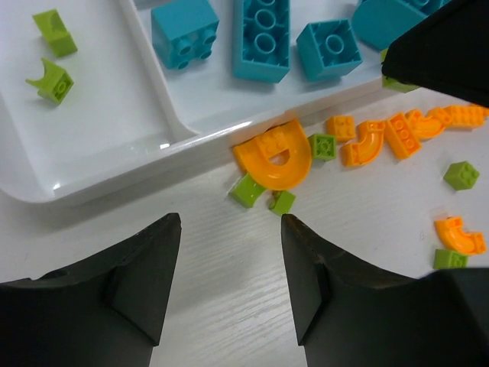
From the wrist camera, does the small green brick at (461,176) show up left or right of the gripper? Right
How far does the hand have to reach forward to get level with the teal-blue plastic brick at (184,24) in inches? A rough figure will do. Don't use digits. Three inches
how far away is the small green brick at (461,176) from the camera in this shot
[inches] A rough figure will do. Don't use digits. Nine inches
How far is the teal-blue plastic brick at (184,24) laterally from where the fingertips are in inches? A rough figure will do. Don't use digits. Left by one inch
